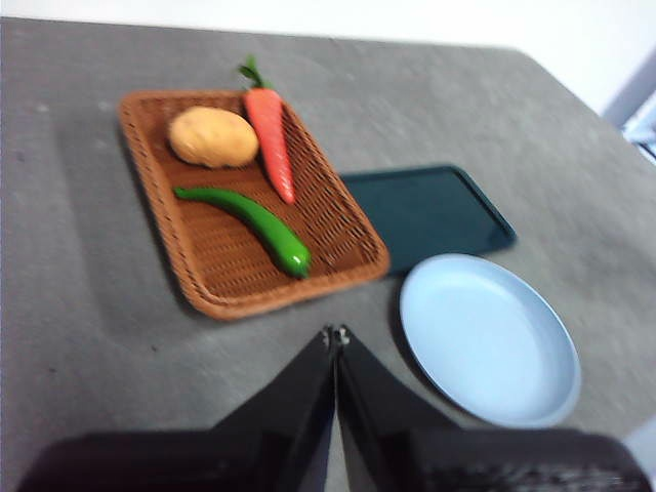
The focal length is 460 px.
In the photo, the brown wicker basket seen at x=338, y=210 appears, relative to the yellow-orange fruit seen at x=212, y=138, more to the right.
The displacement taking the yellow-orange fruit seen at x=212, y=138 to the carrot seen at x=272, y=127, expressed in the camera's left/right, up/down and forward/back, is 56 mm to the right, 21 mm up and 38 mm forward.
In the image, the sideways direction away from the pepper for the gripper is right.
